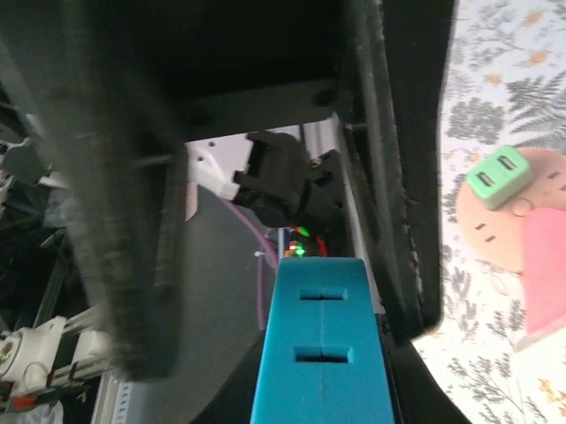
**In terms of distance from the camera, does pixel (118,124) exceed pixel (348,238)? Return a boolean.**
false

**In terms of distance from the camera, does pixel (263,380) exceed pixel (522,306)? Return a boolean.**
false

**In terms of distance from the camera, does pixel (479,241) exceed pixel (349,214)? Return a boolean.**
false

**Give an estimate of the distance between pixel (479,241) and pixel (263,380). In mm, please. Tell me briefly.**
Straight-line distance, pixel (479,241) to pixel (263,380): 298 millimeters.

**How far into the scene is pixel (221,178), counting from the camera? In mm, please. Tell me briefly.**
Along the camera's viewing axis, pixel (221,178) is 372 millimeters out.

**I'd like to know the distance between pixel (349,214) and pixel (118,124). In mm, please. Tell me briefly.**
The segment joining pixel (349,214) and pixel (118,124) has a length of 403 millimeters.

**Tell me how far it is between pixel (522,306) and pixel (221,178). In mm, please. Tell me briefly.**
Measured in 3D, the distance from pixel (522,306) to pixel (221,178) is 287 millimeters.

